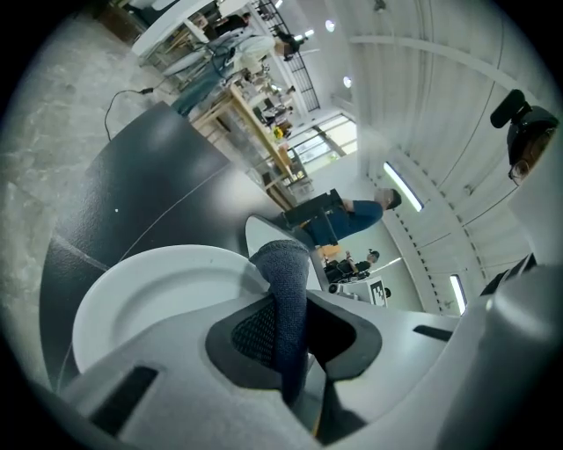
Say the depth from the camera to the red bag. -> Not in view
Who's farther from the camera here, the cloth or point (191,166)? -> Point (191,166)
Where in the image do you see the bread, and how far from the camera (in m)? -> No bread visible
